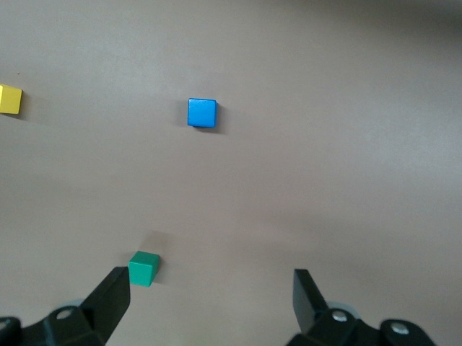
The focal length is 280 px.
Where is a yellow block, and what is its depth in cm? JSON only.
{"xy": [11, 99], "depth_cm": 53.1}
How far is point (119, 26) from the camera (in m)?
0.530
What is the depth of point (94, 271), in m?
0.612
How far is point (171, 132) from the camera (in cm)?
56.2
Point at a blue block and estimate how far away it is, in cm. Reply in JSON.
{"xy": [203, 114], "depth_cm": 50.8}
